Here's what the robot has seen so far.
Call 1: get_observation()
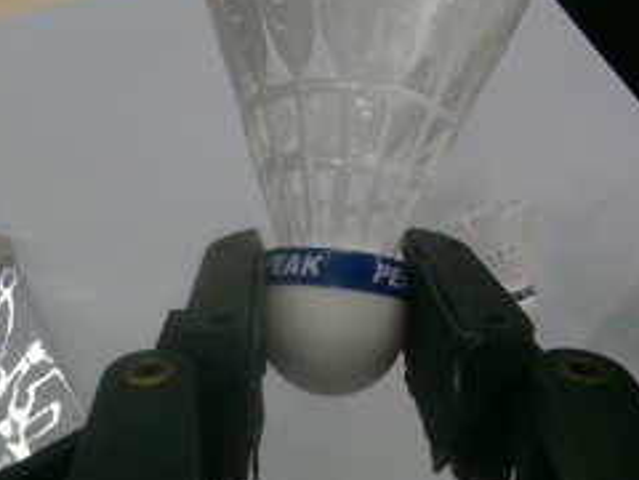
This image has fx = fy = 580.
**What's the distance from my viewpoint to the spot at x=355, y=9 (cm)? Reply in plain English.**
In camera coordinates, the spot at x=355, y=9 has a depth of 7.3cm.

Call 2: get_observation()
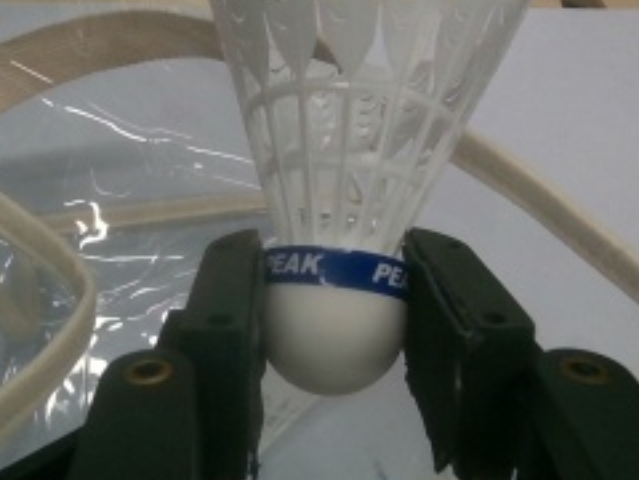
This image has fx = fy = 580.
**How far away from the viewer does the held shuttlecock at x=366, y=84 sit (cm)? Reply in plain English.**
In camera coordinates, the held shuttlecock at x=366, y=84 has a depth of 7.6cm.

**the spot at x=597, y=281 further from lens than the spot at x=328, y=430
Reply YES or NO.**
YES

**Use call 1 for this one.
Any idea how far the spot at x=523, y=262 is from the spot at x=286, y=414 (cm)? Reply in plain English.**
The spot at x=523, y=262 and the spot at x=286, y=414 are 17.9cm apart.

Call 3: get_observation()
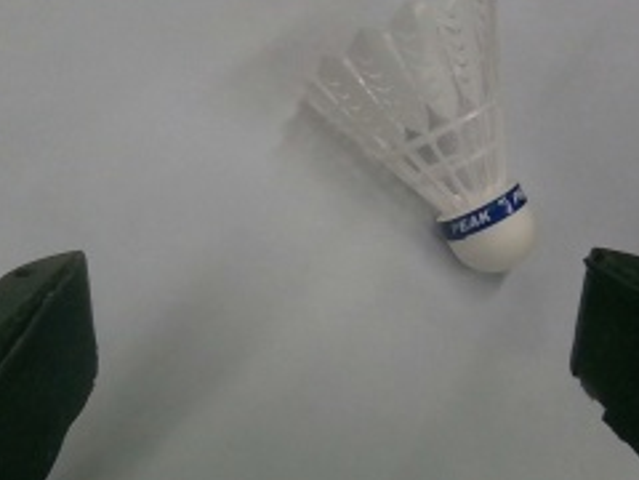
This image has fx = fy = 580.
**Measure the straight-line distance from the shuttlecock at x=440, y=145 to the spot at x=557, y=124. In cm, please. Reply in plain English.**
The distance from the shuttlecock at x=440, y=145 to the spot at x=557, y=124 is 9.4cm.

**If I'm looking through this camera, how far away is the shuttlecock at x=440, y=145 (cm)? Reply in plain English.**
The shuttlecock at x=440, y=145 sits 16.0cm from the camera.

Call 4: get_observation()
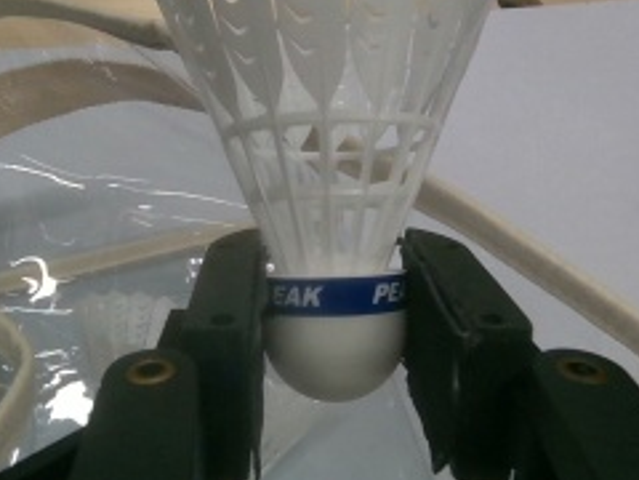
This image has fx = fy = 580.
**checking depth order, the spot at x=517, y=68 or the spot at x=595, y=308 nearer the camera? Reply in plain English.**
Checking the spot at x=517, y=68 against the spot at x=595, y=308, the one with less depth is the spot at x=595, y=308.

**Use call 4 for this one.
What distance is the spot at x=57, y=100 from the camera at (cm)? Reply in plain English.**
Along the camera's viewing axis, the spot at x=57, y=100 is 23.0cm out.

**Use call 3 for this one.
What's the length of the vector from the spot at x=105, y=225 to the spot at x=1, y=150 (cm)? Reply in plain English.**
The distance of the spot at x=105, y=225 from the spot at x=1, y=150 is about 3.3cm.

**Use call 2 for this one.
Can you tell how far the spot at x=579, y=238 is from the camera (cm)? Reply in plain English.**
The picture puts the spot at x=579, y=238 at a depth of 14.6cm.

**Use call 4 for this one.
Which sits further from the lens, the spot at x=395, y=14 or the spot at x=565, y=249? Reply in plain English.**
Of the spot at x=565, y=249 and the spot at x=395, y=14, the one farther from the camera is the spot at x=565, y=249.

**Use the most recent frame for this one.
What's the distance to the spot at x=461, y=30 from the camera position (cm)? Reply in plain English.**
From where the picture was taken, the spot at x=461, y=30 is about 8.3cm away.

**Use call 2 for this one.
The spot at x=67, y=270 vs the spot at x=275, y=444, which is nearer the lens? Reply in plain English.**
The nearer to the camera, of the spot at x=67, y=270 and the spot at x=275, y=444, is the spot at x=67, y=270.

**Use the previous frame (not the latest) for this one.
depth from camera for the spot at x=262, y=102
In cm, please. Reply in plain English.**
From the lens, the spot at x=262, y=102 is about 18.3cm away.

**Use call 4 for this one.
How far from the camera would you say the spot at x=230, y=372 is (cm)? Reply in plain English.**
From the lens, the spot at x=230, y=372 is about 7.5cm away.

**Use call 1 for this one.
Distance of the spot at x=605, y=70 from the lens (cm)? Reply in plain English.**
The camera sees the spot at x=605, y=70 at a depth of 53.7cm.

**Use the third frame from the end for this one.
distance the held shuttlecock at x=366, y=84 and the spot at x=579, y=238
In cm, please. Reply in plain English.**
Measured point to point, the held shuttlecock at x=366, y=84 and the spot at x=579, y=238 are 9.3cm apart.

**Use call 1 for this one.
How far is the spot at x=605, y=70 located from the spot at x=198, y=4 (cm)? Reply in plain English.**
The distance of the spot at x=605, y=70 from the spot at x=198, y=4 is about 36.8cm.

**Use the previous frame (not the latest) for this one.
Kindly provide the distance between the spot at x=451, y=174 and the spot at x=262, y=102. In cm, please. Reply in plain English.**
The segment joining the spot at x=451, y=174 and the spot at x=262, y=102 has a length of 6.3cm.

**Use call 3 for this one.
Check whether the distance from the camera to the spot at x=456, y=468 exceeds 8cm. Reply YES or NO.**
YES

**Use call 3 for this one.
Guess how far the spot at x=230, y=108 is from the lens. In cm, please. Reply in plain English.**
The spot at x=230, y=108 lies at roughly 17.7cm from the camera.

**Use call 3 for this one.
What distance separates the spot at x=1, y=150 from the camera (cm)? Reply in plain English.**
The estimated depth of the spot at x=1, y=150 from the camera is 14.5cm.

